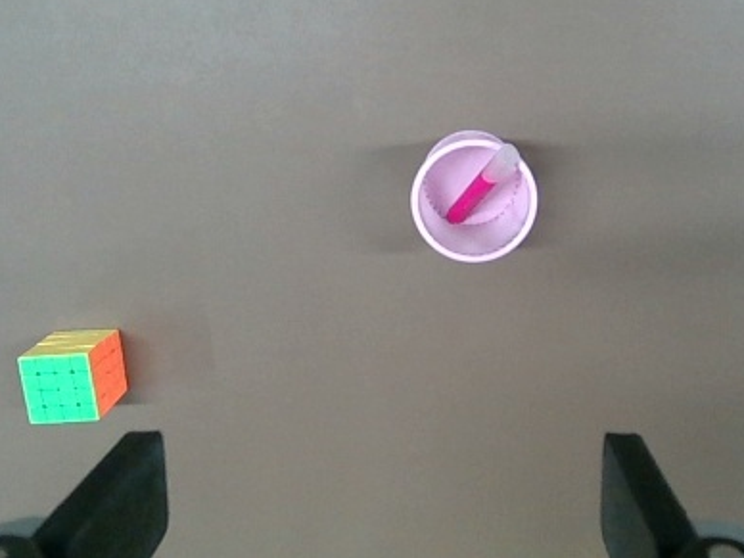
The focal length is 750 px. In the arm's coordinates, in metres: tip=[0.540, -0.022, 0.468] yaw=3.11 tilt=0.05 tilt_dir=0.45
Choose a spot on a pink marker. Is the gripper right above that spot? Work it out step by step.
Pink marker: at (505, 163)
Going straight down, the gripper lands at: (443, 213)
Error right in the picture ≈ 0.049 m
Error up in the picture ≈ 0.045 m
Picture right, in the arm's axes = (cos(yaw), sin(yaw)) = (cos(3.11), sin(3.11)) = (-1.000, 0.032)
Picture up, in the arm's axes = (-sin(yaw), cos(yaw)) = (-0.032, -1.000)
Move = error right · picture right + error up · picture up = 0.049 · (-1.000, 0.032) + 0.045 · (-0.032, -1.000) = (-0.050, -0.043) m
Target = tip + move = (0.540, -0.022) + (-0.050, -0.043) = (0.490, -0.065) m
Length of the move = √((-0.050)² + (-0.043)²) = 0.066 m
Lined up (within 0.02 m)? 0.066 ≥ 0.02, so no
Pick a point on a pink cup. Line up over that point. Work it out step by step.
Pink cup: at (495, 229)
Going straight down, the gripper lands at: (443, 213)
Error right in the picture ≈ 0.042 m
Error up in the picture ≈ -0.010 m
Picture right, in the arm's axes = (cos(yaw), sin(yaw)) = (cos(3.11), sin(3.11)) = (-1.000, 0.032)
Picture up, in the arm's axes = (-sin(yaw), cos(yaw)) = (-0.032, -1.000)
Move = error right · picture right + error up · picture up = 0.042 · (-1.000, 0.032) + (-0.010) · (-0.032, -1.000) = (-0.042, 0.011) m
Target = tip + move = (0.540, -0.022) + (-0.042, 0.011) = (0.498, -0.011) m
Length of the move = √((-0.042)² + 0.011²) = 0.043 m
Already lined up (within 0.02 m)? 0.043 ≥ 0.02, so no
